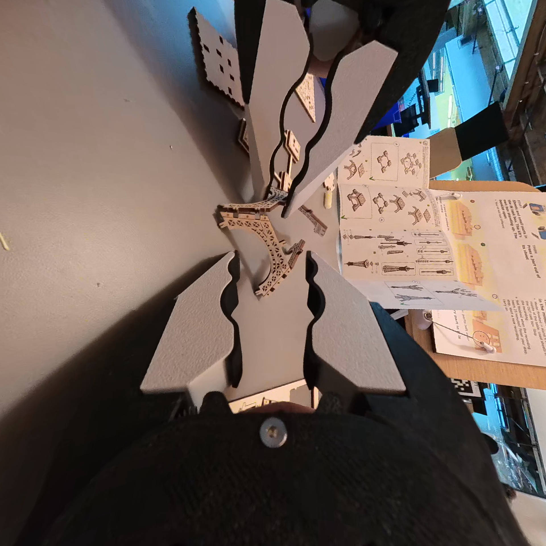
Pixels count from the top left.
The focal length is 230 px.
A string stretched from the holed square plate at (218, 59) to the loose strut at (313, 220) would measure 0.17 m.
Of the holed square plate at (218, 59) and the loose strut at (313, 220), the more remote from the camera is the loose strut.
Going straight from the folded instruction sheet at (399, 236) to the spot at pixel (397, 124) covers 4.61 m.
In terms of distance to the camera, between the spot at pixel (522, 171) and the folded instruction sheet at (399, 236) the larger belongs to the spot at pixel (522, 171).
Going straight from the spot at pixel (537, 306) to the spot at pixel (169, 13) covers 0.52 m.
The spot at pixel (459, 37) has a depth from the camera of 4.86 m.
